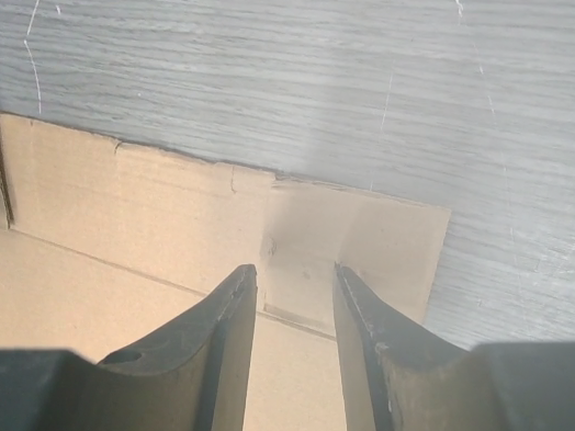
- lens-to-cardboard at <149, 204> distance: 177 mm
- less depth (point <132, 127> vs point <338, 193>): point <338, 193>
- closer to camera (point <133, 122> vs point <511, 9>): point <511, 9>
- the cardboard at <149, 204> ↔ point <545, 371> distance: 164 mm
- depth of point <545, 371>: 32 mm
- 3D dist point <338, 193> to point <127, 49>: 93 mm
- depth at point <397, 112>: 128 mm
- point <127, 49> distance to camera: 158 mm
